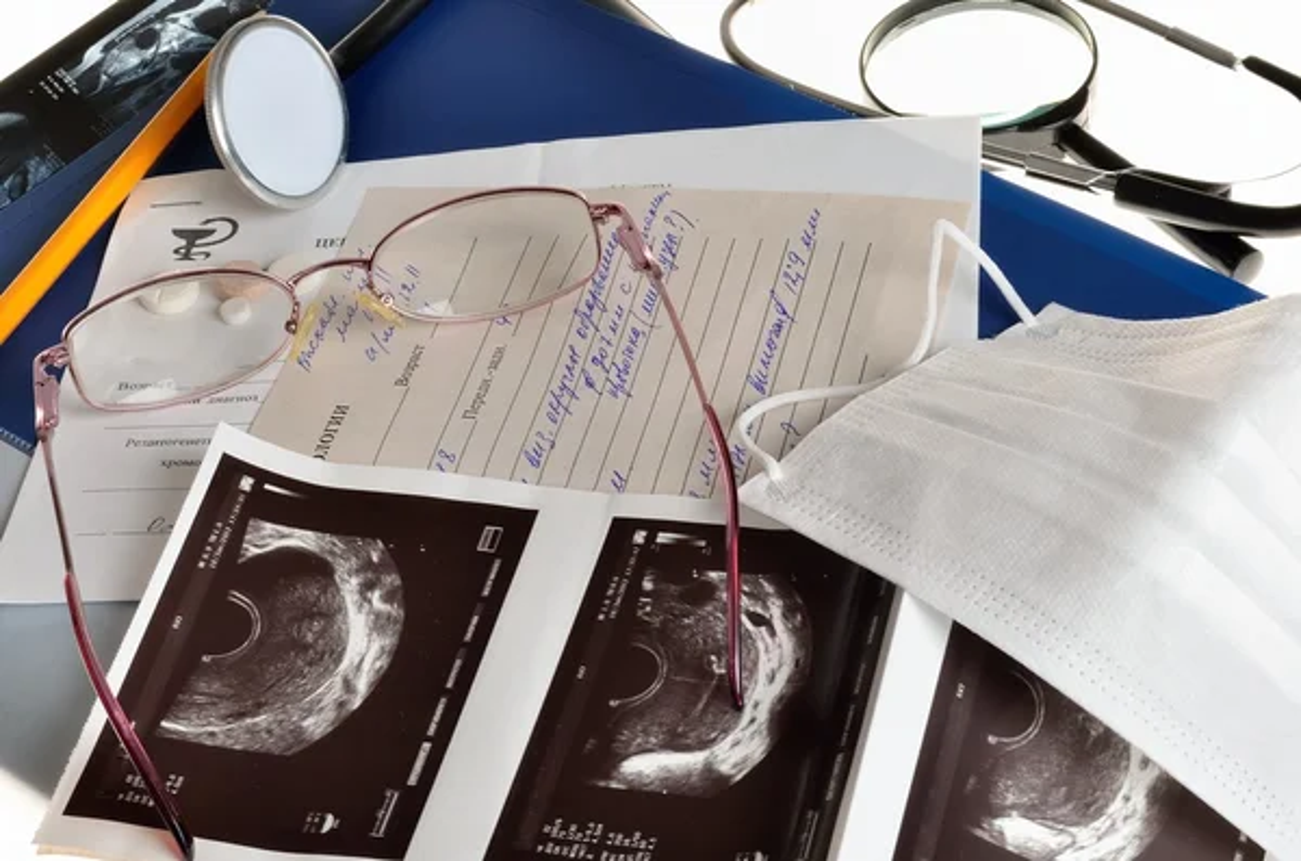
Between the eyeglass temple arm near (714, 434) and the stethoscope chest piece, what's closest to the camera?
the eyeglass temple arm

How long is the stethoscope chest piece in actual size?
1.8 inches

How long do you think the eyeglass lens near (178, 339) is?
2.0 inches

